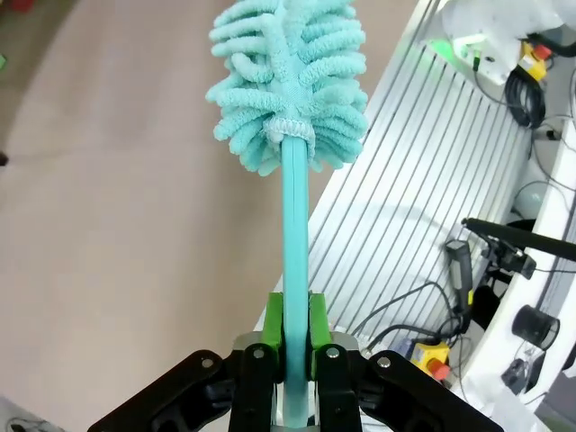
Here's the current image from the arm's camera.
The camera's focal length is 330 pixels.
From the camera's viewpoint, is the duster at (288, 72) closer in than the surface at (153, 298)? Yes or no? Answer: Yes.
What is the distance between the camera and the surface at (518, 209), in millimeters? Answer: Estimated at 688 mm.
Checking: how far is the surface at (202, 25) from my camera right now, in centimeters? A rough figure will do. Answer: Its depth is about 33 cm.
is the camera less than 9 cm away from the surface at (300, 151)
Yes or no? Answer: No.
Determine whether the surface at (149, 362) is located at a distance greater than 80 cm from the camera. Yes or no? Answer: No.
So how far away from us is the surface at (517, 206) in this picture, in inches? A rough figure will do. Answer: About 27 in from the camera.
